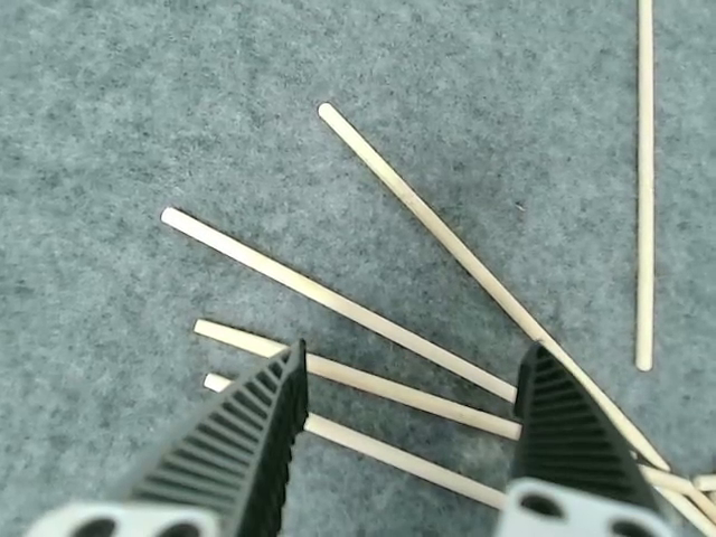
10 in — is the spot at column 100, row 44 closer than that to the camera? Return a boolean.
true
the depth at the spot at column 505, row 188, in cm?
roughly 18.8 cm
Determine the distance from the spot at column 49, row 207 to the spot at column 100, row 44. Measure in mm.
roughly 59 mm
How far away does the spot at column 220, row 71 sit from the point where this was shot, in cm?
roughly 17.7 cm
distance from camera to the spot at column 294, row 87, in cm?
roughly 18.0 cm
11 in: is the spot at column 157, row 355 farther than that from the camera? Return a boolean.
false
